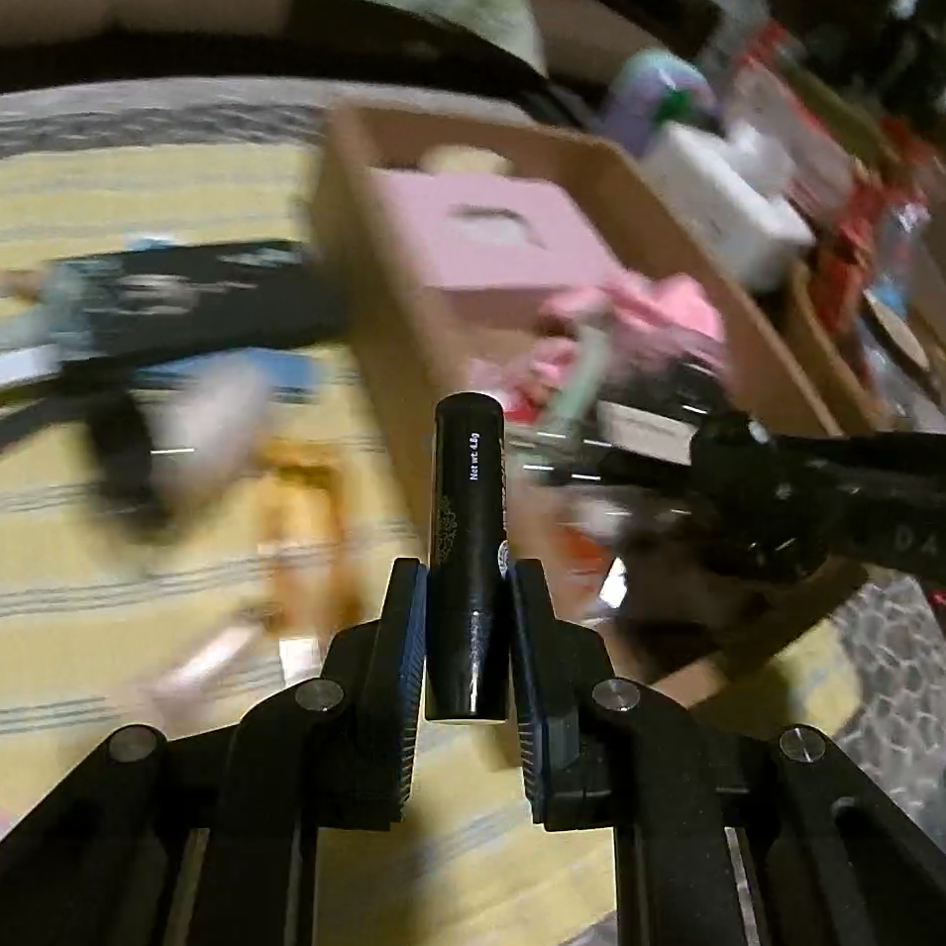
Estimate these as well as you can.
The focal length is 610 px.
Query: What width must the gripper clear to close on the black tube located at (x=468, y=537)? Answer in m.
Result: 0.015
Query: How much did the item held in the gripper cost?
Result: The photo doesn't show its price, so I can't tell.
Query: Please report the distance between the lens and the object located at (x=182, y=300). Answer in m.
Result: 0.281
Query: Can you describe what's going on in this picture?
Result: A black gripper holds a small, shiny black tube above a yellow striped cloth, with a cardboard box and various blurry items around it.
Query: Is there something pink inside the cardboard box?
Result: Yes, there is.
